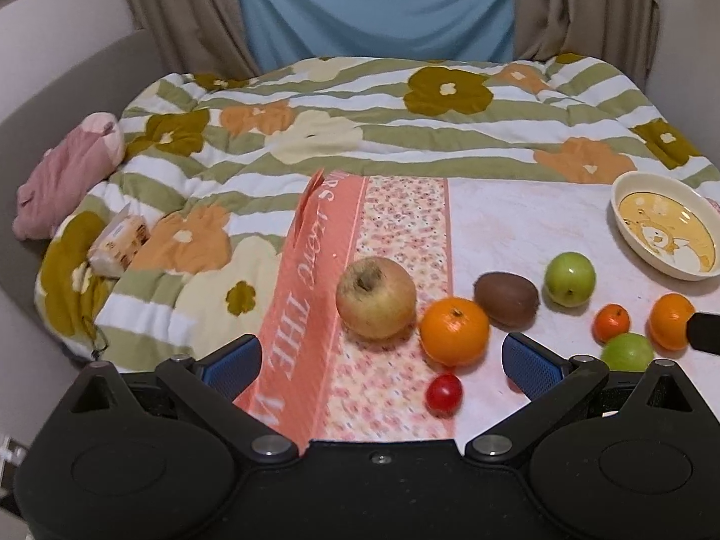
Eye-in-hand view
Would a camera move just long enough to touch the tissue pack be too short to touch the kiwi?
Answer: no
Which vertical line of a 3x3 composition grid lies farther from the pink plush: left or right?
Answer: right
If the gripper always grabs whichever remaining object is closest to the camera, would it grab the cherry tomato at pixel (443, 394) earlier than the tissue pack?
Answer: yes
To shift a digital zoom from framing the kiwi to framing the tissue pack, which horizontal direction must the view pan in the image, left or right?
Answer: left
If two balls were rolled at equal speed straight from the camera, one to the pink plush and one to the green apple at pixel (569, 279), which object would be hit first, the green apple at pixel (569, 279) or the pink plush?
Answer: the green apple
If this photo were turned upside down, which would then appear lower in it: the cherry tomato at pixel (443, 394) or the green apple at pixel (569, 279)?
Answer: the green apple
